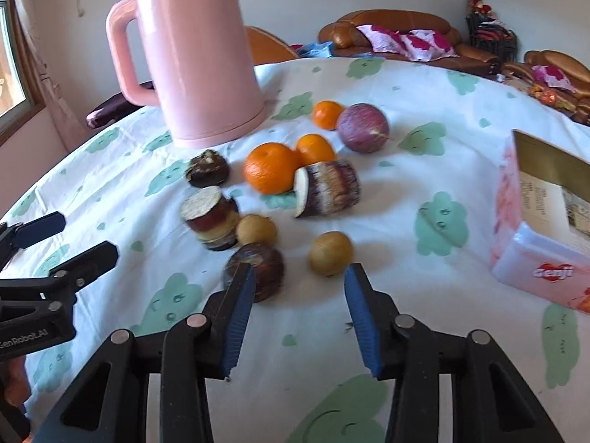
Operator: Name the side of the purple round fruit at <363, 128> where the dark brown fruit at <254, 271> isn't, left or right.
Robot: Right
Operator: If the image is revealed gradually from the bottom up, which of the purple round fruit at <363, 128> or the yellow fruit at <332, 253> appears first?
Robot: The yellow fruit
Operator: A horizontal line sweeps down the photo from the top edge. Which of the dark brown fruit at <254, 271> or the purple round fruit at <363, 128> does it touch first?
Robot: The purple round fruit
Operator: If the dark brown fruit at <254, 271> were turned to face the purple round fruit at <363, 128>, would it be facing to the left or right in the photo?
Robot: Right
